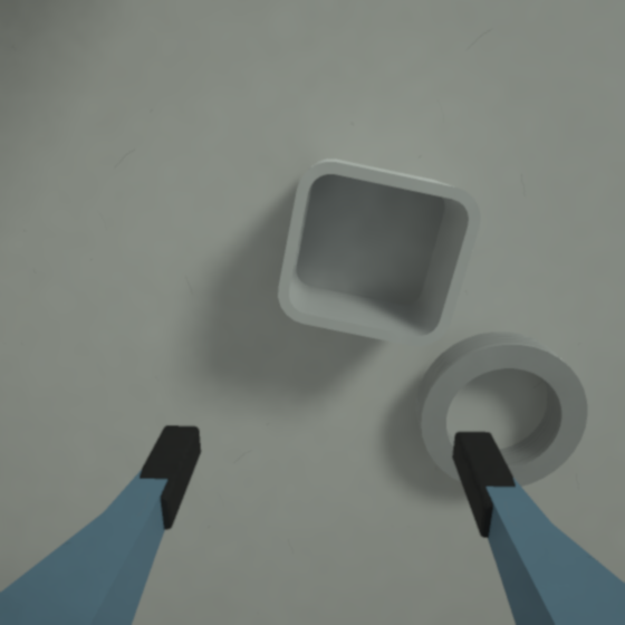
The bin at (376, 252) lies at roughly 337 millimeters from the camera.
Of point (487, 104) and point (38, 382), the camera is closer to point (487, 104).
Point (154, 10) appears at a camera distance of 301 millimeters.
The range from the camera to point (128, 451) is 393 millimeters.
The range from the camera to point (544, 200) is 326 millimeters.
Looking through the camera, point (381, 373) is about 366 millimeters away.
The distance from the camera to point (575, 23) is 296 millimeters.
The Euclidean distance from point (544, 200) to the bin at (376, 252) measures 109 millimeters.
